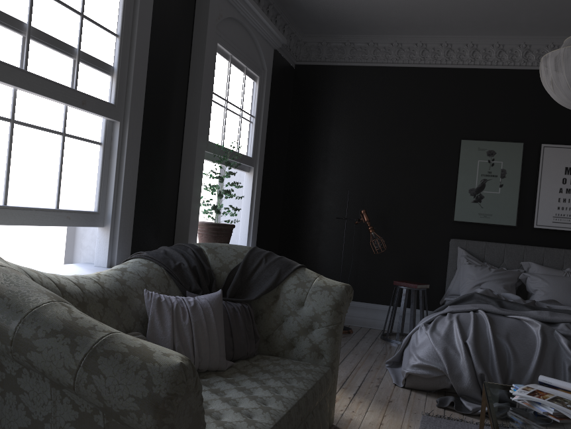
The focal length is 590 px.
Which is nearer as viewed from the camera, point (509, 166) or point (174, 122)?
point (174, 122)

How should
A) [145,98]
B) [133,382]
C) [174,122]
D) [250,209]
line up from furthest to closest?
1. [250,209]
2. [174,122]
3. [145,98]
4. [133,382]

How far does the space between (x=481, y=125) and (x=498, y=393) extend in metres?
5.25

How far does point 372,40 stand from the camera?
7.89 meters

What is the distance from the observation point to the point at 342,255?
7998 millimetres

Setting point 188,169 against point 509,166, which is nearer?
point 188,169

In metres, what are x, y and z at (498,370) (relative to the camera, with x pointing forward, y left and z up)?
(4.63, -1.70, -1.24)

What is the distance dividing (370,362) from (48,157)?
12.3ft

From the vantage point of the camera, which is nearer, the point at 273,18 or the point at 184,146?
the point at 184,146

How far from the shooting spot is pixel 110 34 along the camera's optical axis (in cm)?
386

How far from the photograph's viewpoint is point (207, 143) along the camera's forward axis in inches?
212

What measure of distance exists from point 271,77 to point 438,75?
2351 mm

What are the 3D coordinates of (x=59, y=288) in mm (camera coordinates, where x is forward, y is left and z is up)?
(2680, 1026, -334)

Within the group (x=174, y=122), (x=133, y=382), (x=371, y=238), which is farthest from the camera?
(x=371, y=238)

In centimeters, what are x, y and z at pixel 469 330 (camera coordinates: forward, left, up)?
(493, -156, -98)

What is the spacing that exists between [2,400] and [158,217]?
3.00m

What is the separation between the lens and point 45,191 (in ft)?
11.3

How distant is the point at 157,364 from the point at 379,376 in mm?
4075

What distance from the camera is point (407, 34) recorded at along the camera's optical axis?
7.70 m

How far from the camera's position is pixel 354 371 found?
5427mm

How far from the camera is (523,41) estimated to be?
24.1 ft

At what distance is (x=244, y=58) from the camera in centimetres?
608

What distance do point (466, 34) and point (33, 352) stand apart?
7.13 meters
